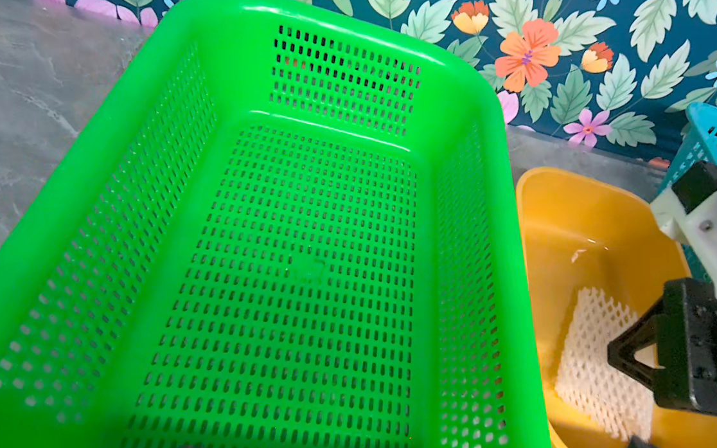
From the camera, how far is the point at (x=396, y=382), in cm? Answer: About 30.4 cm.
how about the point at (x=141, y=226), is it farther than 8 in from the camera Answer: Yep
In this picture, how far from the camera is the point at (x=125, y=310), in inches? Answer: 11.5 in.
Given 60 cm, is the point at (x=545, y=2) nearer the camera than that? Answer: Yep
